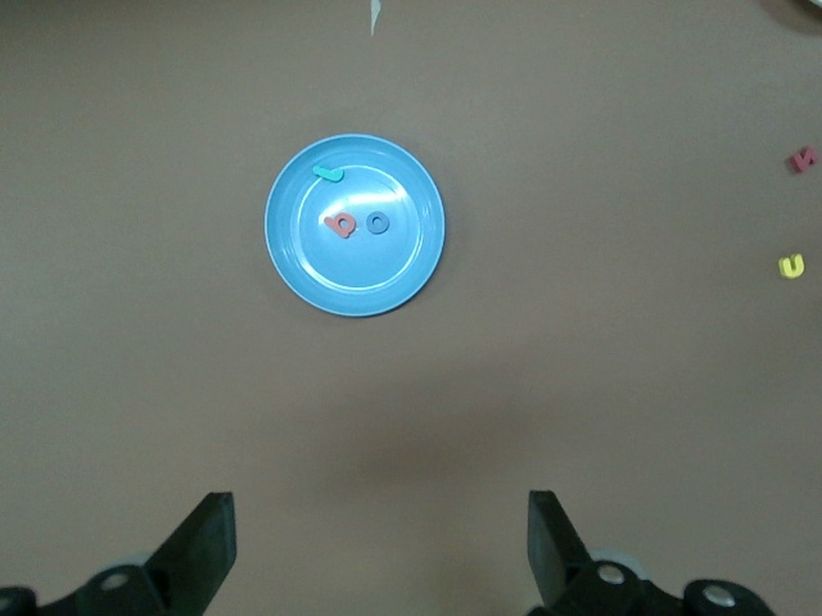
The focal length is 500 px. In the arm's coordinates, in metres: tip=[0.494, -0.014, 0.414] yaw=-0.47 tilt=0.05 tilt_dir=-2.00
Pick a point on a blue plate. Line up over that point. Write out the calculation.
Blue plate: pixel (355, 217)
Going straight down, the gripper lands at: (405, 315)
Error right in the image: about -0.056 m
Error up in the image: about 0.114 m
Image right, in the arm's axes = (cos(yaw), sin(yaw)) = (cos(-0.47), sin(-0.47)) = (0.892, -0.453)
Image up, in the arm's axes = (-sin(yaw), cos(yaw)) = (0.453, 0.892)
Move = error right * image right + error up * image up = -0.056 * (0.892, -0.453) + 0.114 * (0.453, 0.892) = (0.002, 0.127) m
Goal = tip + move = (0.494, -0.014) + (0.002, 0.127) = (0.496, 0.113) m
Distance to move = sqrt(0.002^2 + 0.127^2) = 0.127 m
Lined up before moving (within 0.02 m)? 0.127 >= 0.02, so no
